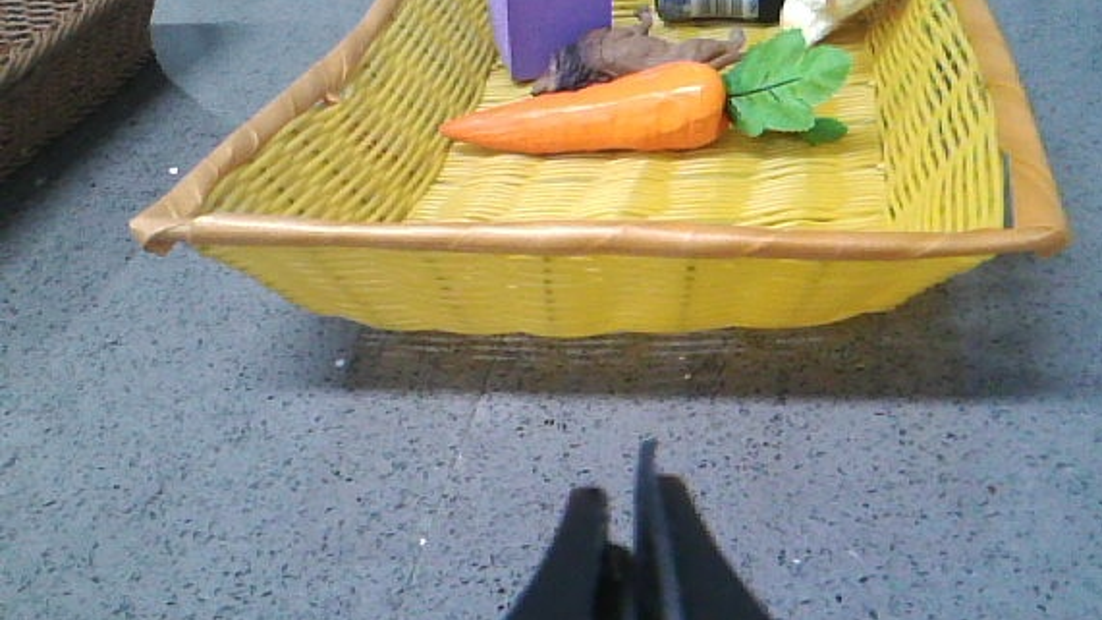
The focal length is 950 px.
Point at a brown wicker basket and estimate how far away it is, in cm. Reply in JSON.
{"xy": [70, 33], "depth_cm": 51.4}
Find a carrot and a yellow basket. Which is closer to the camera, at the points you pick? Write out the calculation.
Carrot: at (666, 107), depth ≈ 44.0 cm
Yellow basket: at (653, 261), depth ≈ 29.0 cm
Comparison: 29.0 < 44.0
Closer: yellow basket
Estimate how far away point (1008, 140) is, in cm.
31.9
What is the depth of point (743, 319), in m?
0.330
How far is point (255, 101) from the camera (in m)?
0.573
